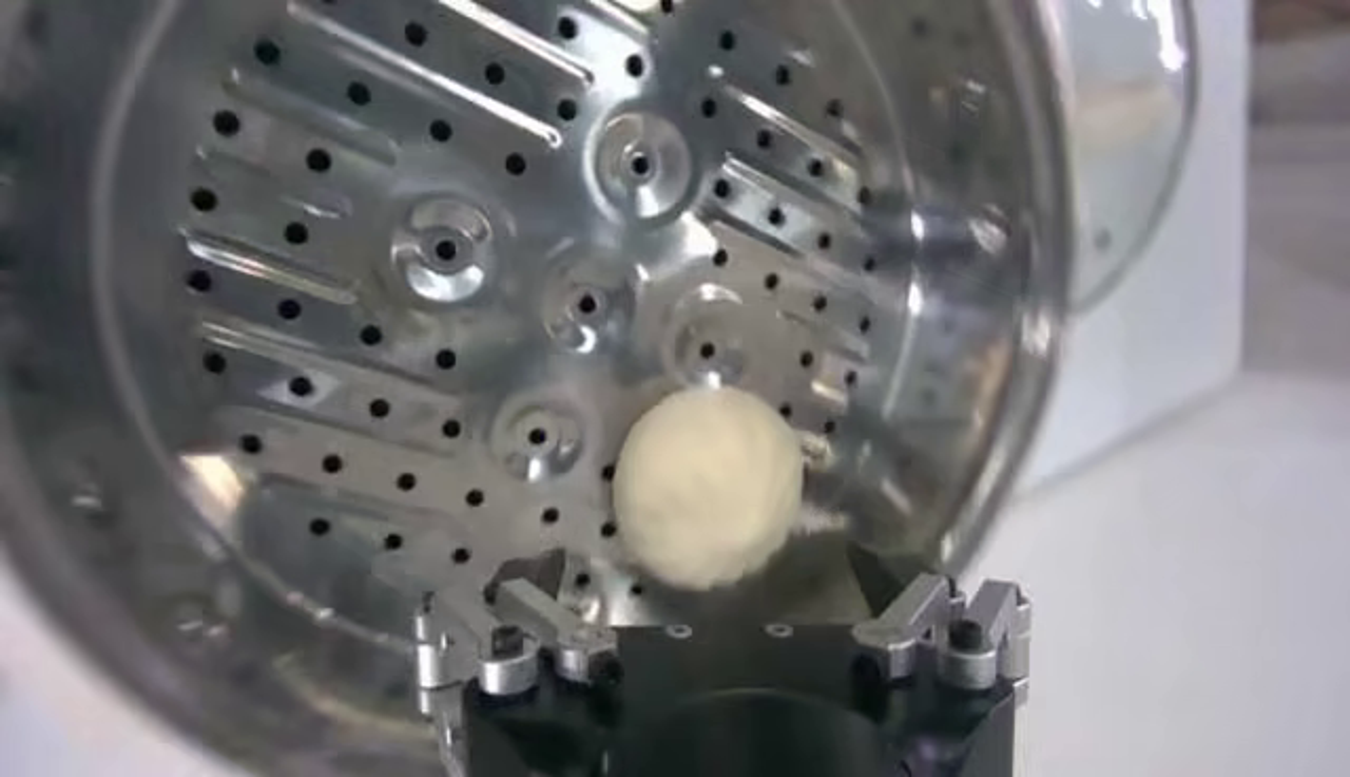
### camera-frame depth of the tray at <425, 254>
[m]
0.221 metres

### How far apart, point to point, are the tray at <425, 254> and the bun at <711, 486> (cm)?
12.1 centimetres

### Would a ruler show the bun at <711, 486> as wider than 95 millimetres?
No

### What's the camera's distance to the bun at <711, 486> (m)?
0.239 metres

